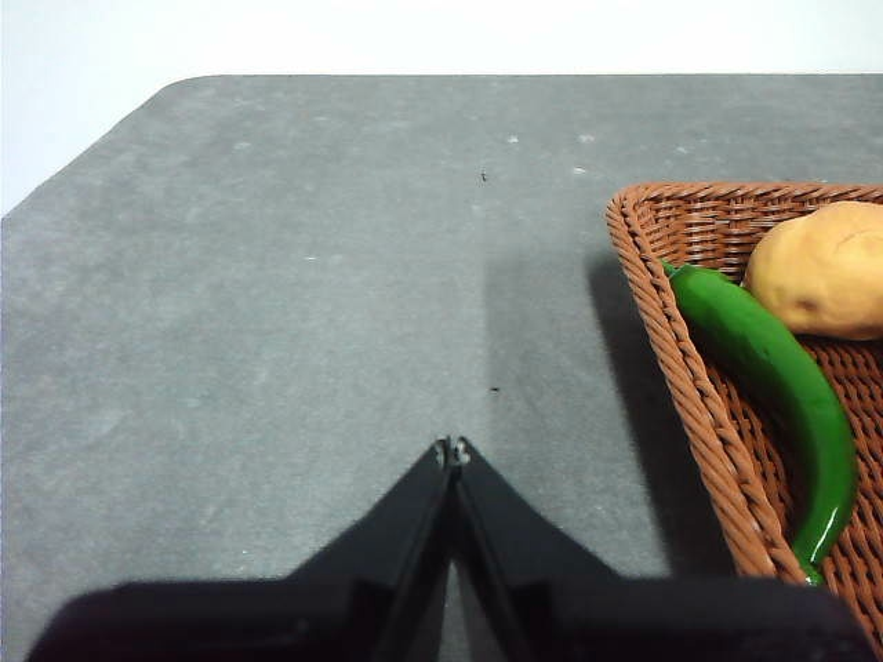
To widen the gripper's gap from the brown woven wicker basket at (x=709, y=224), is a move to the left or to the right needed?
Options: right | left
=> left
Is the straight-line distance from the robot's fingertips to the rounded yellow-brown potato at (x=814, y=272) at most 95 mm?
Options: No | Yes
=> No
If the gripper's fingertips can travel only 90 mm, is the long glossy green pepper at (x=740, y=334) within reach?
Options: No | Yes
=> No
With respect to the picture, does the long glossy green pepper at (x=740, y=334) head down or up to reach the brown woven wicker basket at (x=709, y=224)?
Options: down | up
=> up
